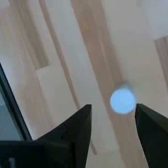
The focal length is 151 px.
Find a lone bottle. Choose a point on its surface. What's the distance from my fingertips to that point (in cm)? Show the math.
Where the fingertips would meet: at (114, 110), depth ≈ 10.9 cm
Lone bottle: at (123, 101), depth ≈ 15.3 cm
Ahead = object depth - fingertip depth = 15.3 - 10.9 = 4.4 cm
Right of the fingertips ≈ 1.3 cm
Down from the fingertips ≈ -0.2 cm
Distance = √(ahead² + right² + down²) = √(4.4² + 1.3² + (-0.2)²) = 4.6 cm
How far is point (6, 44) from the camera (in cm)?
23.1
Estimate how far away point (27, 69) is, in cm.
23.2
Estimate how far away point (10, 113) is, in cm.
25.1
